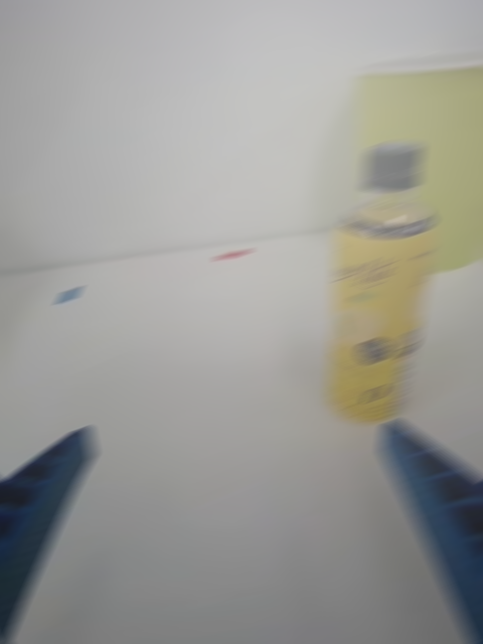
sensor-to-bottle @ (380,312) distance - 10.2 inches
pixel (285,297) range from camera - 19.8 inches
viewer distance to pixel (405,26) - 19.4 inches
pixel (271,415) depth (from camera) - 13.6 inches
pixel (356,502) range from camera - 10.5 inches
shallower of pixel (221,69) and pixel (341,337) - pixel (341,337)
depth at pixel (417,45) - 19.9 inches
